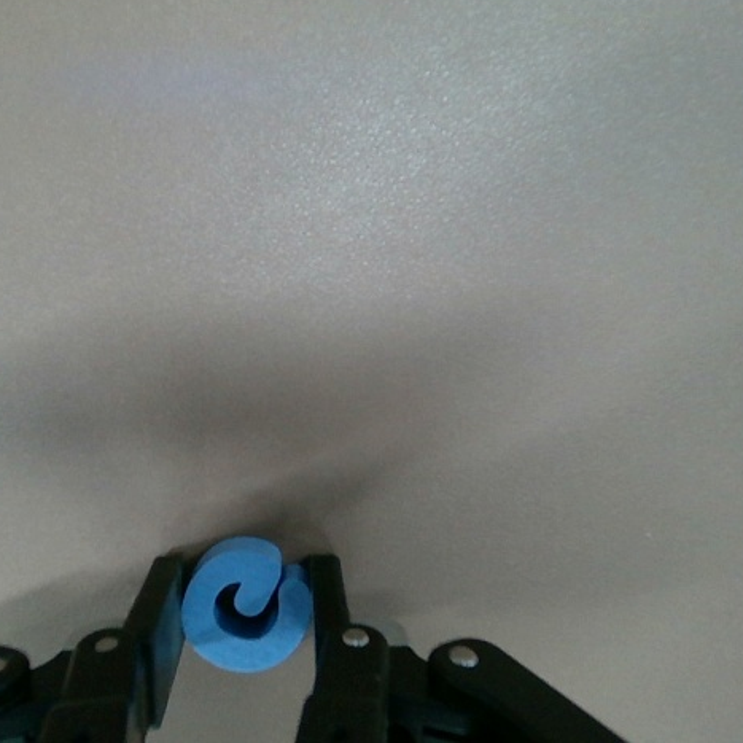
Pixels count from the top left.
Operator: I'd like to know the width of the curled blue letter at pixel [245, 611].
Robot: I'd estimate 30 mm.
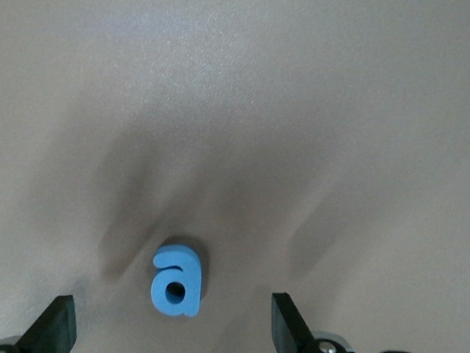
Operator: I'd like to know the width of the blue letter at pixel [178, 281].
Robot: I'd estimate 23 mm.
